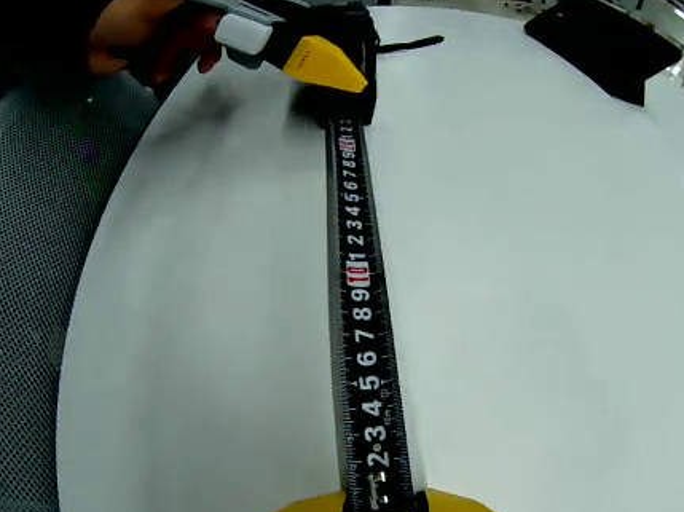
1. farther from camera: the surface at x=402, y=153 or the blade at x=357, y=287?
surface at x=402, y=153
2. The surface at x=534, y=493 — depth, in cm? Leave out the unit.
10.0
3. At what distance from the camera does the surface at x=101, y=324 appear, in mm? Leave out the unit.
166
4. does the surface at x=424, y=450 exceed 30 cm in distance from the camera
no
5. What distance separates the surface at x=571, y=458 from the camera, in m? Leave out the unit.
0.105
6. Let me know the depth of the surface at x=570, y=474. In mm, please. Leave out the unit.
101
